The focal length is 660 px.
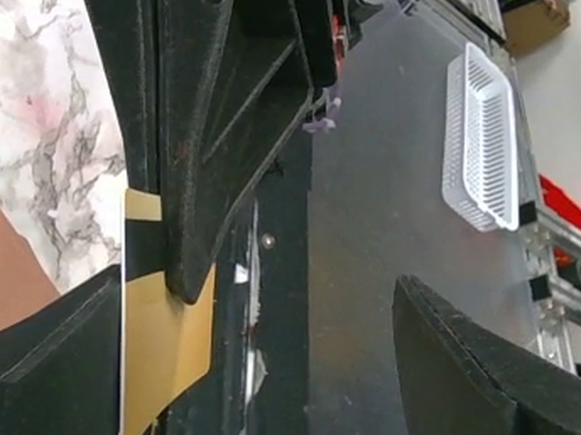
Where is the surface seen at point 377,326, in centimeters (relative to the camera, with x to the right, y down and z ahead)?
(8.0, 10.0, 61.1)

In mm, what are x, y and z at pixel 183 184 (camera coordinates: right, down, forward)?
(-27, -8, 164)

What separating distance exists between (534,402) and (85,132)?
0.438 metres

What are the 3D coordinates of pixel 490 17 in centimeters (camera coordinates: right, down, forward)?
(34.1, -34.1, 111.8)

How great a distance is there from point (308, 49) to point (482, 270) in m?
0.629

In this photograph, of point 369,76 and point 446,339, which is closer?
point 446,339

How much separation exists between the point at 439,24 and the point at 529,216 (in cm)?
30.8

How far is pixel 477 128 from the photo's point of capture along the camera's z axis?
0.863 meters

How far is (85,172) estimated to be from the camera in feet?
1.506

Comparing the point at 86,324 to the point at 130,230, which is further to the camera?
the point at 130,230

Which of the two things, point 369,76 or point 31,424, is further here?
point 369,76

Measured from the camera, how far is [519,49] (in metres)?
2.894

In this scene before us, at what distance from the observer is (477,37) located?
40.74 inches

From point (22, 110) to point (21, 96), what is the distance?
10 millimetres

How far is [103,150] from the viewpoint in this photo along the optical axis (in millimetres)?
477

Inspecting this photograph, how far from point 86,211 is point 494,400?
40.4cm

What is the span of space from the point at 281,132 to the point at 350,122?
1.678 ft

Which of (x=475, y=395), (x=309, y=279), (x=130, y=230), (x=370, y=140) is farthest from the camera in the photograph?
(x=370, y=140)

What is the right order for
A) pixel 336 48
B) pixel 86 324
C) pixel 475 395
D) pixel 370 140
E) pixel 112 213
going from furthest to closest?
pixel 370 140, pixel 112 213, pixel 336 48, pixel 86 324, pixel 475 395

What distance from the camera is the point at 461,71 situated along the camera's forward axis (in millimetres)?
878

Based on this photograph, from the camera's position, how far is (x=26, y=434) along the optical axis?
0.091 metres

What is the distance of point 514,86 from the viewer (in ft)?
3.420

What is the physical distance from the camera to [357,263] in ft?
2.053
